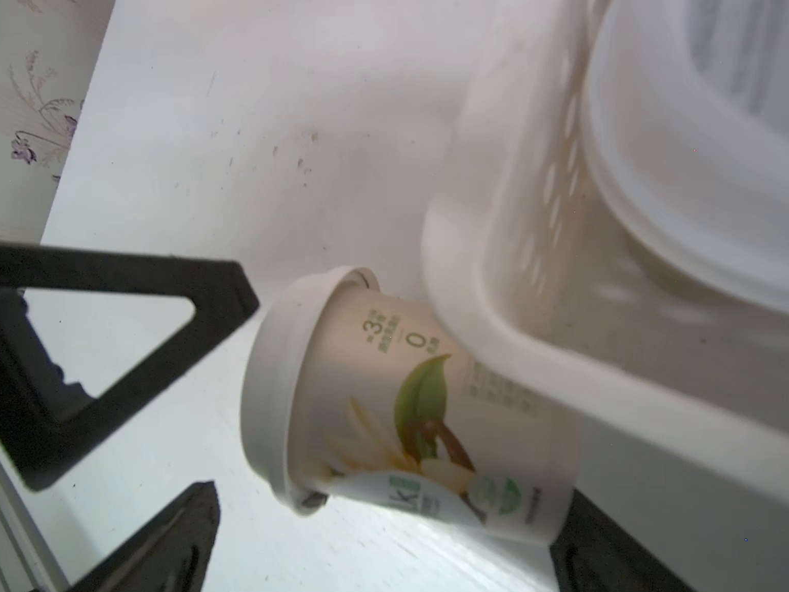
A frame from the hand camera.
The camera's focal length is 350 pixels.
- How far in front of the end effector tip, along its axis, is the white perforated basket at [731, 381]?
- 1.5 centimeters
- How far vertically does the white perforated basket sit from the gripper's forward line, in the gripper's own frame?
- 2.7 centimeters up
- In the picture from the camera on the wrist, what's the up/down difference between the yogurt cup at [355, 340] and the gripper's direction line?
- 4.5 centimeters up
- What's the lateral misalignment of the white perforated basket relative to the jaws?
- 9.8 centimeters to the right
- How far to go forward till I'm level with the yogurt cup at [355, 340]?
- 0.6 centimeters
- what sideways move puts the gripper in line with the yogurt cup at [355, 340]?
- 0.5 centimeters to the left
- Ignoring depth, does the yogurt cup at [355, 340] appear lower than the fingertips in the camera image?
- no
